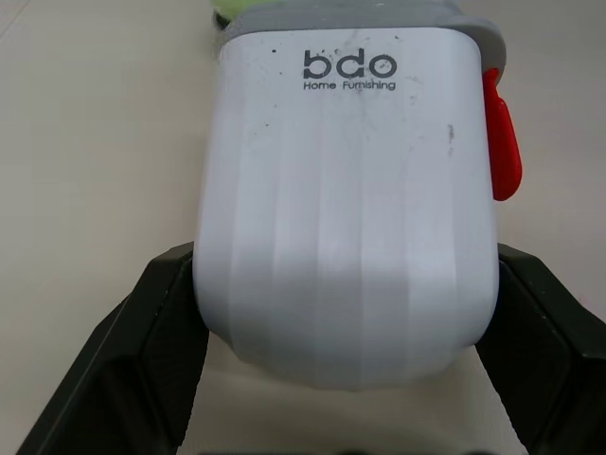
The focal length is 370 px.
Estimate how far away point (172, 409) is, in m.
0.067
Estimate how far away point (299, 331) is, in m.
0.066
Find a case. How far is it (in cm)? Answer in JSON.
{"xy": [351, 217], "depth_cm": 6.7}
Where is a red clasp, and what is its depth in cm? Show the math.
Pixel: (501, 143)
Endpoints: (497, 71), (509, 197)
Size in the image = sqrt((509 - 497)**2 + (197 - 71)**2) = 127 px
True size ~ 3.0 cm
Distance = focal length * true size / size in the image = 370 * 3.0 / 127 = 8.7 cm
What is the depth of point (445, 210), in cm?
6.7
